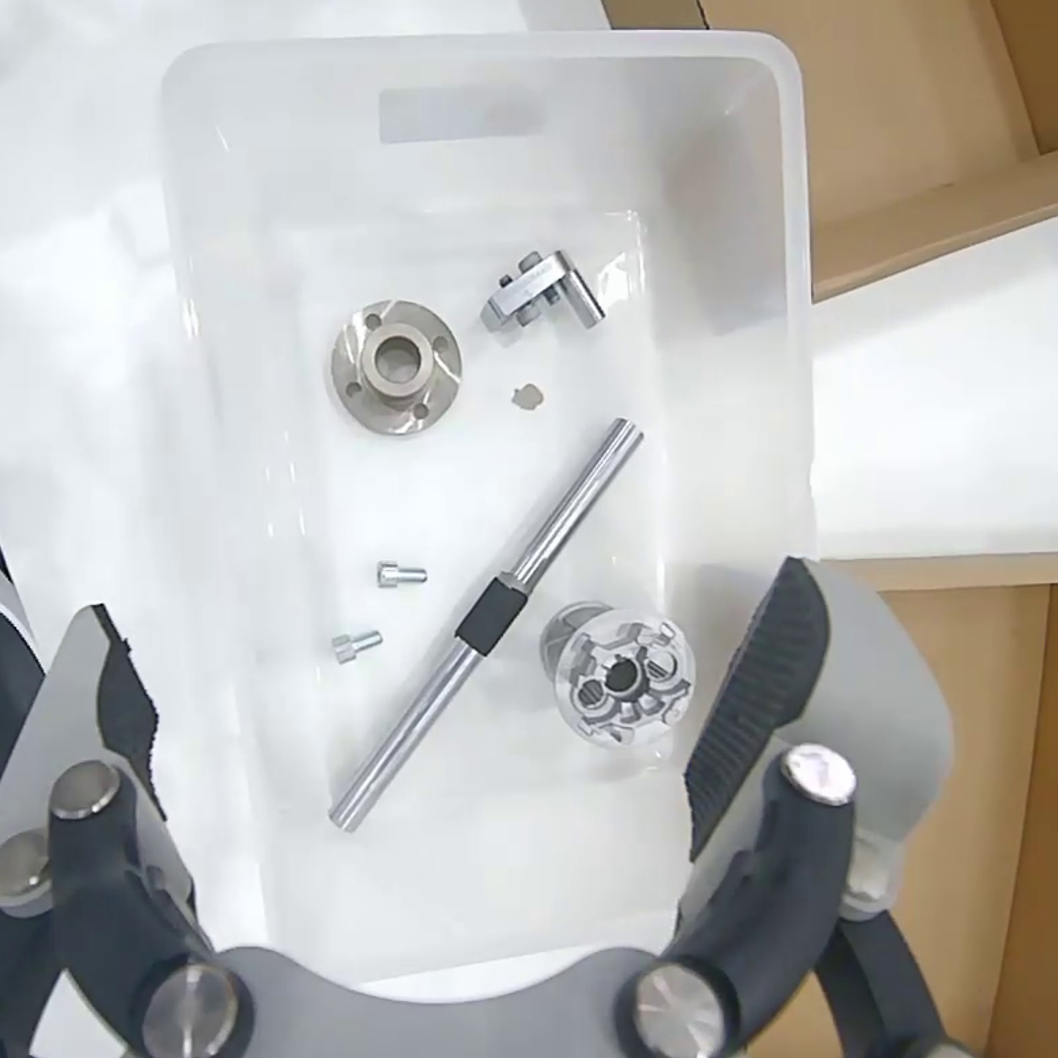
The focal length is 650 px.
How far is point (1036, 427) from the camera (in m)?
0.336
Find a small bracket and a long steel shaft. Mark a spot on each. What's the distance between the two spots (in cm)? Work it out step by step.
Small bracket: pixel (544, 295), depth: about 29.3 cm
Long steel shaft: pixel (554, 531), depth: about 30.5 cm
Gap across the image: about 10.8 cm
Depth gap = 30.5 - 29.3 = 1.2 cm
Straight-line distance = sqrt(gap across the image^2 + depth gap^2) = sqrt(10.8^2 + 1.2^2) = 10.9 cm
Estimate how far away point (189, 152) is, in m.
0.196
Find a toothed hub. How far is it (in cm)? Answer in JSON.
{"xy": [616, 676], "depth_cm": 26.4}
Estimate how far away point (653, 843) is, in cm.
32.8
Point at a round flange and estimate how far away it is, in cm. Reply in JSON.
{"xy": [398, 364], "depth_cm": 28.4}
